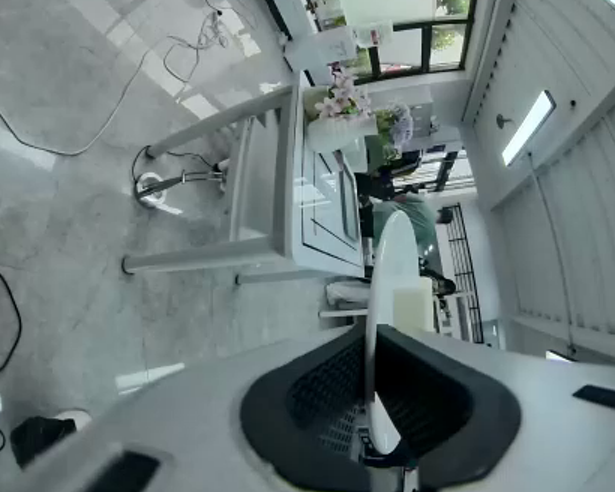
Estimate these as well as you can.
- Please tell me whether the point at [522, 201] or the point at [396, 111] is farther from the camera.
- The point at [522, 201] is the farther one.
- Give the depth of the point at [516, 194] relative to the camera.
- 7.7 ft from the camera.
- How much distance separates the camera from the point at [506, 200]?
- Somewhere near 8.6 ft.
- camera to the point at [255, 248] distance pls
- That's 1.8 ft.
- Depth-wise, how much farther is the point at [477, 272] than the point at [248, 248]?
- Estimated 20.5 ft.
